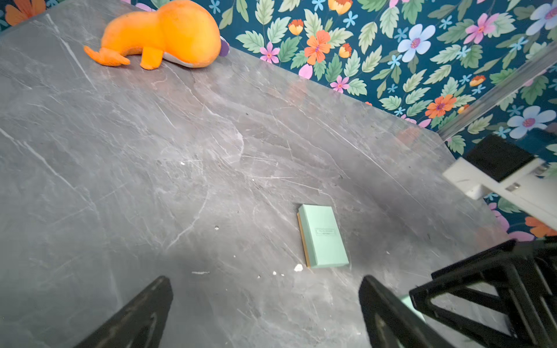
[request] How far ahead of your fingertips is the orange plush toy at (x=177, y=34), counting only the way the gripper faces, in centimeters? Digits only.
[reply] 35.3
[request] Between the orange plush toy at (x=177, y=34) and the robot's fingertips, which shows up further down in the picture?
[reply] the robot's fingertips
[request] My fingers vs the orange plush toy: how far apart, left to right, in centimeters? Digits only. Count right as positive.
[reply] -16.3
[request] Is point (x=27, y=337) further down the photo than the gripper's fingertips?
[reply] yes
